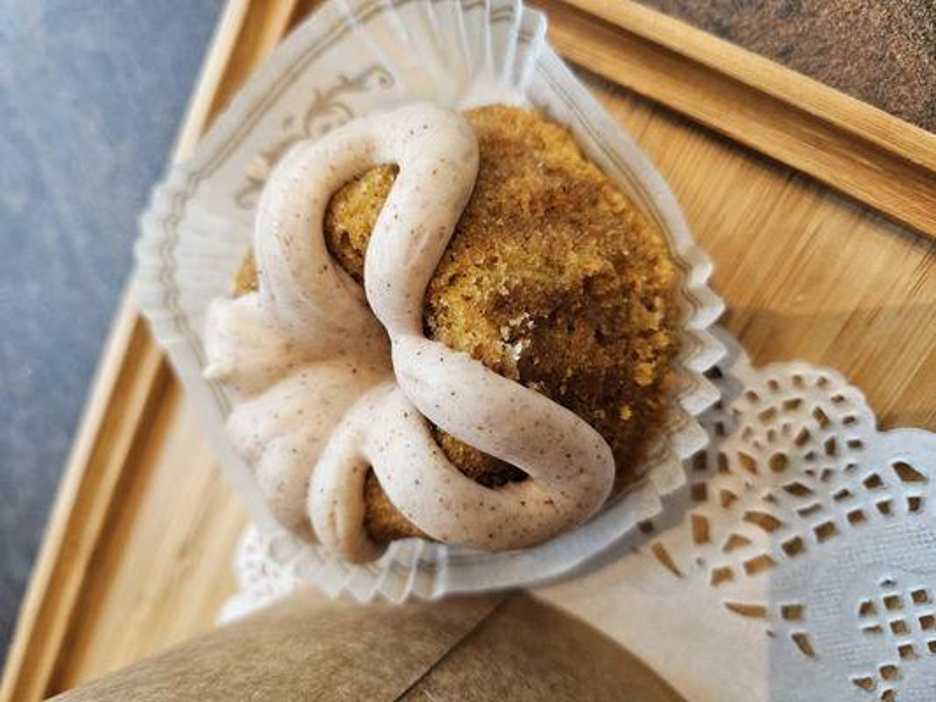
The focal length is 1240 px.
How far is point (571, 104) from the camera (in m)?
0.193
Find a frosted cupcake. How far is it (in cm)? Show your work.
Position in the image: (445, 334)
Edge pixels: (237, 450), (648, 222)
Size in the image = sqrt((648 - 237)**2 + (450 - 222)**2) = 470 px
True size ~ 7.0 cm
Distance = focal length * true size / size in the image = 1240 * 7.0 / 470 = 18.5 cm
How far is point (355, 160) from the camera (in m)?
0.188
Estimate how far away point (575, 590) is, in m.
0.219
